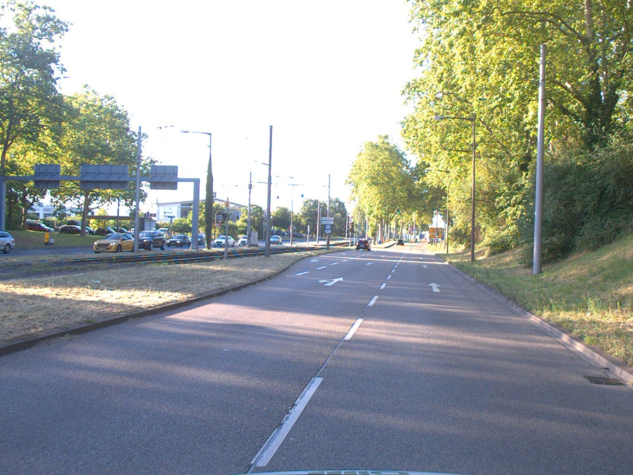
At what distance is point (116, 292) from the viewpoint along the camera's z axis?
1487cm

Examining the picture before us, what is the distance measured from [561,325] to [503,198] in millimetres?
36770

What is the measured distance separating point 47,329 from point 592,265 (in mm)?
19170

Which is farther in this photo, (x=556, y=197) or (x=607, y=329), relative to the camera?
(x=556, y=197)

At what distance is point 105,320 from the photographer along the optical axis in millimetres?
10297

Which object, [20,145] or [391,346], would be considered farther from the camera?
[20,145]

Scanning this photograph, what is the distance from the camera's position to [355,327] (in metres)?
11.6

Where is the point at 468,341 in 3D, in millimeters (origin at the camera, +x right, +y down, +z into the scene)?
(2477, 1607, 10411)

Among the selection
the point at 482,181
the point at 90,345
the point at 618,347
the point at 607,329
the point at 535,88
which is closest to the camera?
the point at 90,345

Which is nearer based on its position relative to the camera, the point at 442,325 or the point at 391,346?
the point at 391,346

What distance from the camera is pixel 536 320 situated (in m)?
13.9

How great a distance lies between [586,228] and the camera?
2786 centimetres

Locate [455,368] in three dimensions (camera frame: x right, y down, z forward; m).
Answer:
(1.74, 1.56, 7.98)

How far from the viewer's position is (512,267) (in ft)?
108

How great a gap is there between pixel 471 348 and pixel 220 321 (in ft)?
14.6

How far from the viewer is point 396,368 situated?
7908 millimetres

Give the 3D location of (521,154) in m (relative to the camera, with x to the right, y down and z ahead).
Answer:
(15.45, -5.96, 47.95)

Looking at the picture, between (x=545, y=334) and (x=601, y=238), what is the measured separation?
57.9ft

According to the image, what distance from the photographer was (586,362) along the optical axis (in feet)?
29.3

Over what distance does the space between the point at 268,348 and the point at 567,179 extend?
23665mm

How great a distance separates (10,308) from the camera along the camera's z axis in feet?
36.2

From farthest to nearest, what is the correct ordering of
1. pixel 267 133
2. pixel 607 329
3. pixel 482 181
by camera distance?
pixel 482 181
pixel 267 133
pixel 607 329

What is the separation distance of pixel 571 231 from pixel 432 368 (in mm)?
23747
